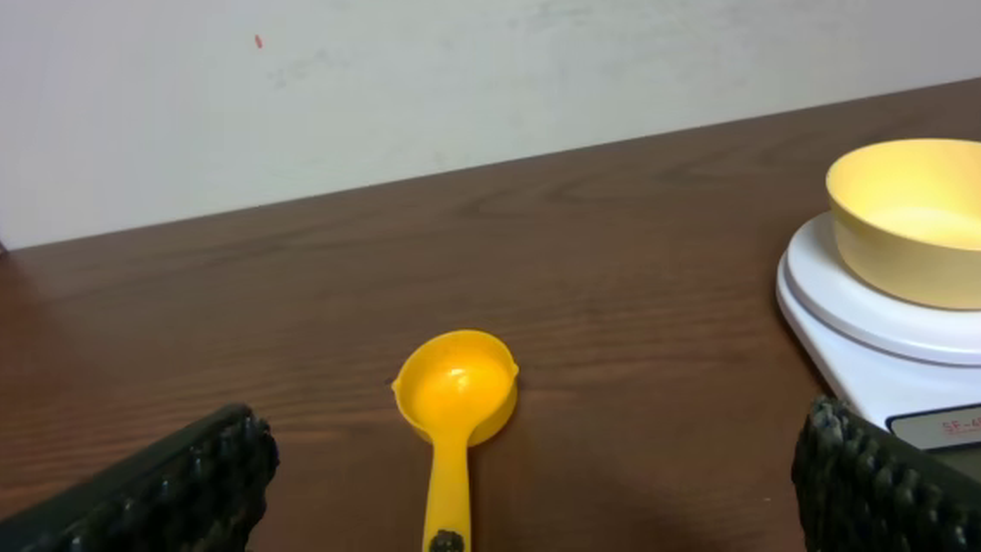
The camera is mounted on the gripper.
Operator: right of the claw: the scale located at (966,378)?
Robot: yes
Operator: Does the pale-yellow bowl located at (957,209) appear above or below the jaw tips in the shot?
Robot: above
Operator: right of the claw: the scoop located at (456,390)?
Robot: no
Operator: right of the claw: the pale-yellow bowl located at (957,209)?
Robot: yes
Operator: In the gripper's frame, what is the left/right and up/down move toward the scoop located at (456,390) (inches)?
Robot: left: 1.8 inches; down: 5.6 inches
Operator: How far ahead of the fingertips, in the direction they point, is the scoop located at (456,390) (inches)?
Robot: 6.9 inches
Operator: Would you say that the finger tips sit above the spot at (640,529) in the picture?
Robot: yes
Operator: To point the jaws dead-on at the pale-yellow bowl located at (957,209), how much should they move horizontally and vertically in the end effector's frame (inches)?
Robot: right: 9.7 inches; down: 2.1 inches
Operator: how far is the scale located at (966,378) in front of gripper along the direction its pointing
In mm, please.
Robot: 132 millimeters
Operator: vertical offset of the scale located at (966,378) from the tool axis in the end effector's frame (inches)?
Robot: down: 3.8 inches
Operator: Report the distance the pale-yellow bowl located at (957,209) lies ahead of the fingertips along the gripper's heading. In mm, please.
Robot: 231 millimeters
